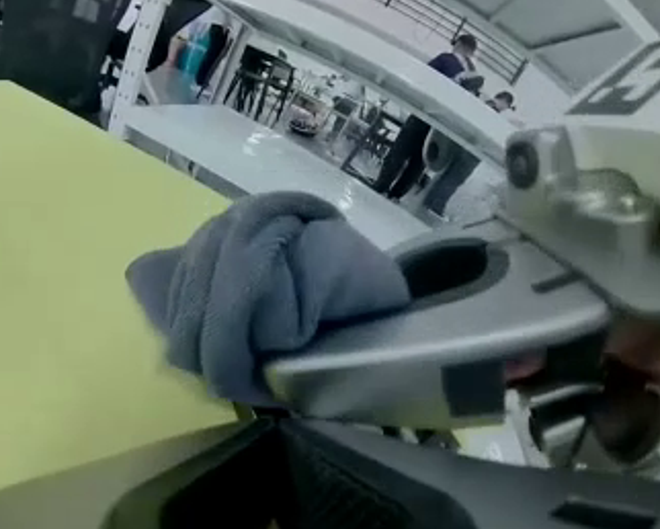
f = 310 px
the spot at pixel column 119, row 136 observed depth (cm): 66.6
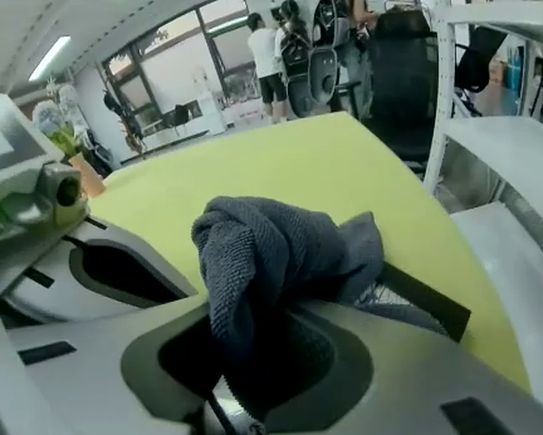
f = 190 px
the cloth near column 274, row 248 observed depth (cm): 8.0
